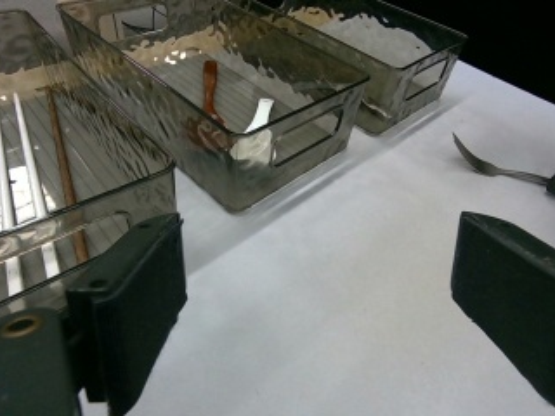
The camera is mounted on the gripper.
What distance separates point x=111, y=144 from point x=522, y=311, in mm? It comes to 301 mm.
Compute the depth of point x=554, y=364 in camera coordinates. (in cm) Close to 6.7 cm.
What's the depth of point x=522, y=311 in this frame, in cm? Close to 7.3 cm.
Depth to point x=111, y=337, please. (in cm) 6.6 cm, roughly.
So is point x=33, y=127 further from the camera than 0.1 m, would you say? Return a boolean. True
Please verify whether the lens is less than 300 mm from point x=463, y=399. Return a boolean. True
